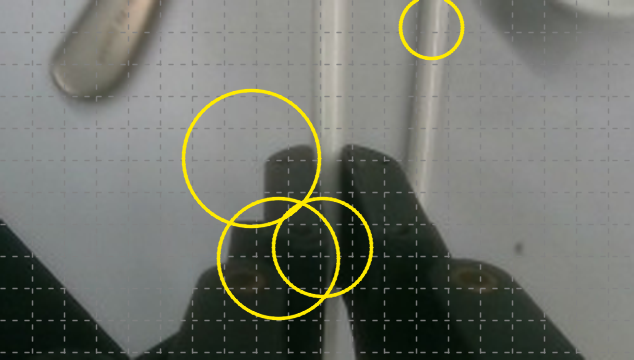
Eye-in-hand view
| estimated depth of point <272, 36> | 14 cm |
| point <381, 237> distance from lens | 8 cm |
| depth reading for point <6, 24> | 13 cm |
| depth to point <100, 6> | 13 cm |
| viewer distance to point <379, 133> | 15 cm |
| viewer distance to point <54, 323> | 14 cm |
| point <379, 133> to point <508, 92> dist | 4 cm |
